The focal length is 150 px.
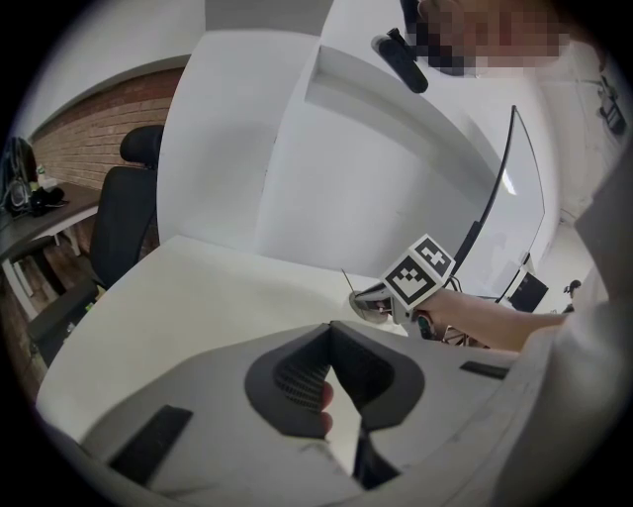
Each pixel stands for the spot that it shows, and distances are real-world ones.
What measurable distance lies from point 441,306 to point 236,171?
0.54 m

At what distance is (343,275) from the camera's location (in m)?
0.56

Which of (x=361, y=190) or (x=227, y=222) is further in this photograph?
(x=361, y=190)

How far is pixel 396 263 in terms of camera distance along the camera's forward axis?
0.18m

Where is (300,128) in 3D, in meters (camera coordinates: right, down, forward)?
(-0.071, -0.454, 0.458)

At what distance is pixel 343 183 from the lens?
1.867ft

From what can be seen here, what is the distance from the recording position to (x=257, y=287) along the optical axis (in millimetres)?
366

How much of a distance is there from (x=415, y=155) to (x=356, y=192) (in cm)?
33.0

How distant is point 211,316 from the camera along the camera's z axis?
0.25 metres

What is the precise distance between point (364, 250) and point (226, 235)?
599 mm

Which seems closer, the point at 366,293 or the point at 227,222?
the point at 366,293

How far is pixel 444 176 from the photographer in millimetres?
573

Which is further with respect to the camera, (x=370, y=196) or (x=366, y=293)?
(x=370, y=196)

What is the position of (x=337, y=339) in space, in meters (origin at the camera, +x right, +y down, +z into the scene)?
(0.013, 0.060, 0.093)

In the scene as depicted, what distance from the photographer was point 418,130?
18.57 inches

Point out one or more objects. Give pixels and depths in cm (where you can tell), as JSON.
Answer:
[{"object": "black office chair", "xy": [124, 219]}, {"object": "thin spoon", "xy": [348, 282], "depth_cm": 52.9}]

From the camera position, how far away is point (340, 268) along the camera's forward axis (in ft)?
2.50

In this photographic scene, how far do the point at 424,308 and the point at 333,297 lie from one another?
0.946 feet
